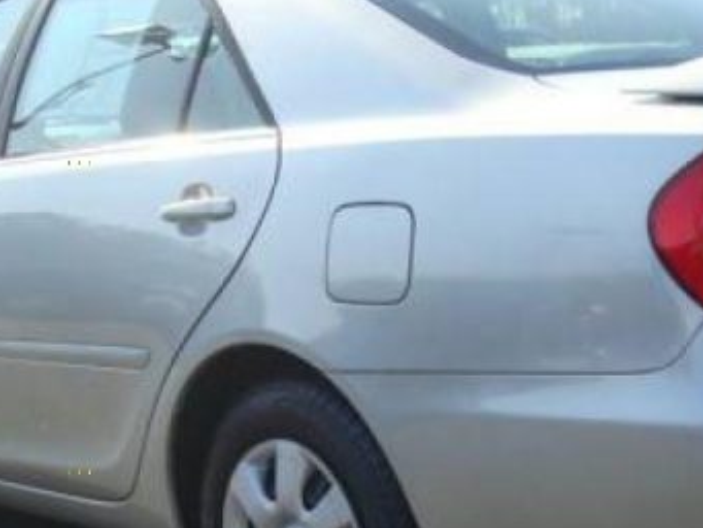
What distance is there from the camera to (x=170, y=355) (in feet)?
11.5

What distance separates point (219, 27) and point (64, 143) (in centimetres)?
59

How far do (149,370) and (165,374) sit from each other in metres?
0.06

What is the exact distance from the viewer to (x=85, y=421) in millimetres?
3809

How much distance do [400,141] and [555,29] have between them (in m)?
0.61

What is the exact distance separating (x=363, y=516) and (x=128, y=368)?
750 mm

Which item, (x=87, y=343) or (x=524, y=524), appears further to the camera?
(x=87, y=343)

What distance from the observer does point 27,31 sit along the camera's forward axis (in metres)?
4.32

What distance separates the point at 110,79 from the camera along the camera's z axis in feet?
13.1

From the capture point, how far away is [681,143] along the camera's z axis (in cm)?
271

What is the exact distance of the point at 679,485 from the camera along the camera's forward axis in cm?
263

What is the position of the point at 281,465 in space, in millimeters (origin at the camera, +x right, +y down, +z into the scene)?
(-138, 395, 3321)

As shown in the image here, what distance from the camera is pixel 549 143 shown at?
286cm

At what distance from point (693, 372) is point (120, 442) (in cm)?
153

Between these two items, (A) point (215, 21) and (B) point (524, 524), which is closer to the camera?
(B) point (524, 524)

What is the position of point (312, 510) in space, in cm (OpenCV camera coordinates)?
(-8, 48, 329)

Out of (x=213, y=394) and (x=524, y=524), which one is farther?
(x=213, y=394)

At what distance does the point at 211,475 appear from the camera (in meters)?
3.49

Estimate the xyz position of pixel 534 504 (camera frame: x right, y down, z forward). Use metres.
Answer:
(0.31, 0.41, 2.82)

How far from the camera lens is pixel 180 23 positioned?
3829mm

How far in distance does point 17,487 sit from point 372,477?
1350 millimetres
